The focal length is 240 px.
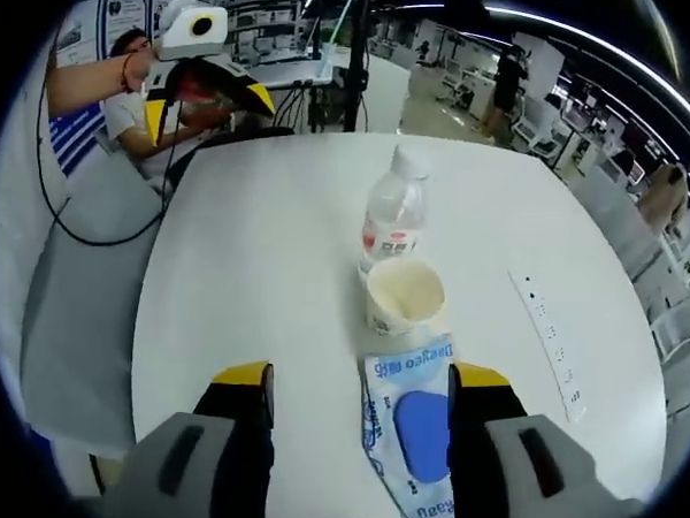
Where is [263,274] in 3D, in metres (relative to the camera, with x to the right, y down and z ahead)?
(-0.105, 0.020, 0.303)

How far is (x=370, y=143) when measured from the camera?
1.753ft

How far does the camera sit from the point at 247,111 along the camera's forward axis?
0.20m

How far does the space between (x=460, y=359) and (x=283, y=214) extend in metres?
0.32

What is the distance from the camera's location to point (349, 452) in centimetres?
18.4

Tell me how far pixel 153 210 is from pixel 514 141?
3.42 m

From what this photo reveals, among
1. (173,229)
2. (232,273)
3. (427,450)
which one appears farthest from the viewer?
(173,229)

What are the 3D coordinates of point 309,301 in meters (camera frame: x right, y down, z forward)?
(-0.042, 0.050, 0.286)

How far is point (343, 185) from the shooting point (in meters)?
0.42

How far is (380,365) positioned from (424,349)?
4.9cm

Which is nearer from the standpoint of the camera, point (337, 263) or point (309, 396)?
point (309, 396)

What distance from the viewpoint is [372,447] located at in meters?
0.18

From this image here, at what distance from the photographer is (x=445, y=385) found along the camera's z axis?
0.751 feet

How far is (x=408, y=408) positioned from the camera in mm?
206

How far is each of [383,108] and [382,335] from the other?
2042 millimetres

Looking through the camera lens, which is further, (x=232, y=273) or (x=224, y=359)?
(x=232, y=273)

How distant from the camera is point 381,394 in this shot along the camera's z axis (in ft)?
0.70

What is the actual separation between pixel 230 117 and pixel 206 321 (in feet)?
3.27

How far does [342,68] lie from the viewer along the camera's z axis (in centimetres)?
52.0

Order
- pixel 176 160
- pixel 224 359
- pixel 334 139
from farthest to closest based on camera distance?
pixel 176 160
pixel 334 139
pixel 224 359

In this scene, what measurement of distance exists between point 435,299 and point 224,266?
266 millimetres

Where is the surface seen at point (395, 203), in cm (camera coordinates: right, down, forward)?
(4.2, -4.7, 19.9)

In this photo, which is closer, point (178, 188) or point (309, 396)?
point (309, 396)
